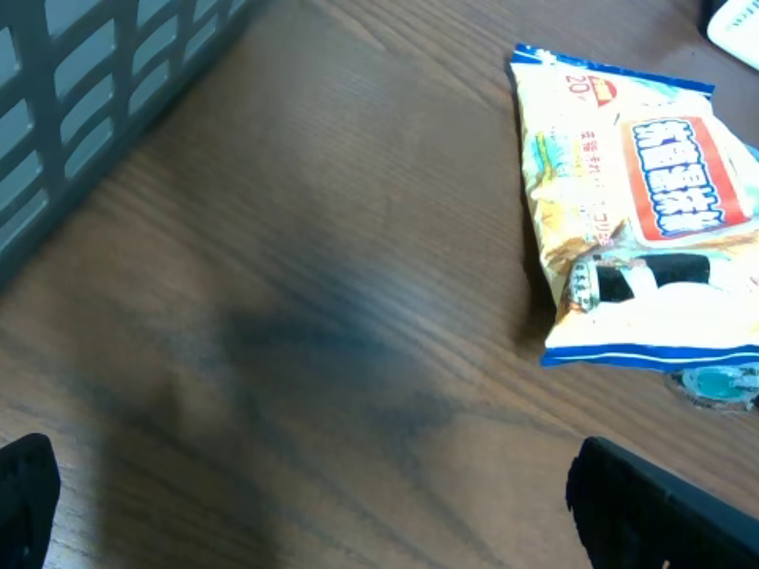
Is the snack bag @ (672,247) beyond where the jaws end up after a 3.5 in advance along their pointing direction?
Yes.
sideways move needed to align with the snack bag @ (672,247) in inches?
Right 6.4 in.
